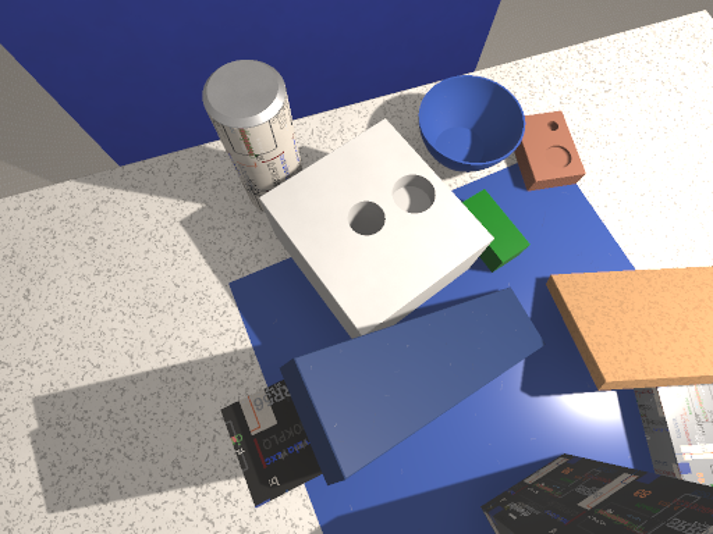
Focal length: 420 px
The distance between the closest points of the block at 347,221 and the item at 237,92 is 10 mm.
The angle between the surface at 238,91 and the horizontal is 0°.
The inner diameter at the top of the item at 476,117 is 88 mm.
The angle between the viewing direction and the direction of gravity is 18°.
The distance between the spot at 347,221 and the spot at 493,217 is 133 mm.
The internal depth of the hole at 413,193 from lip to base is 18 mm.
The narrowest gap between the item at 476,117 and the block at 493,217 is 17 mm.
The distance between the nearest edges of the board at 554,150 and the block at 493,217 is 49 mm.
